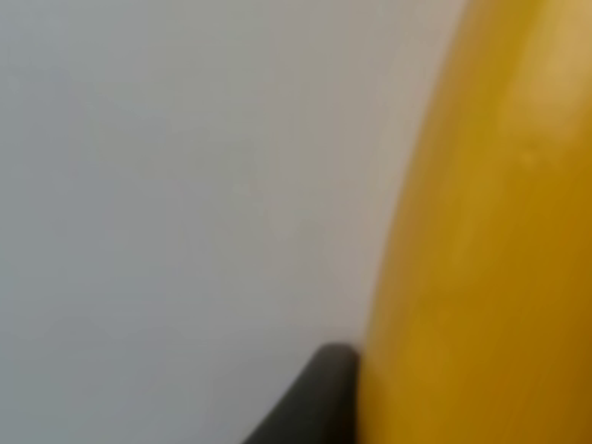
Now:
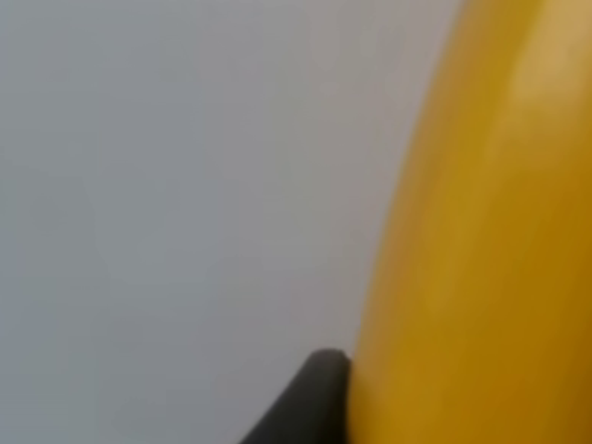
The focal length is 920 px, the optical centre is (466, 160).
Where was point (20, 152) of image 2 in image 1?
out of view
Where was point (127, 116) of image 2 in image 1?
out of view
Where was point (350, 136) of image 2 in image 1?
[176, 361]
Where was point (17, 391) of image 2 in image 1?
out of view
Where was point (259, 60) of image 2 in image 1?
[70, 258]
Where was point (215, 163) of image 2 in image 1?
out of view
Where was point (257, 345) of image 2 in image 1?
out of view
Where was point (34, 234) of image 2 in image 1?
out of view
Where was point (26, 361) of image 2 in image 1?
out of view
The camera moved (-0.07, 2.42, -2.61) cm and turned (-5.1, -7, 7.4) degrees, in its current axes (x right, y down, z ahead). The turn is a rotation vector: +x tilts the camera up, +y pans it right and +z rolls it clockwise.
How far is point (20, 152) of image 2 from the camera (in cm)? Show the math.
Same point in image 1: out of view, so can't triangulate
Estimated depth ≈ 15.7 cm
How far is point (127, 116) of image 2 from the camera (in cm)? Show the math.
Same point in image 1: out of view, so can't triangulate
Estimated depth ≈ 15.7 cm
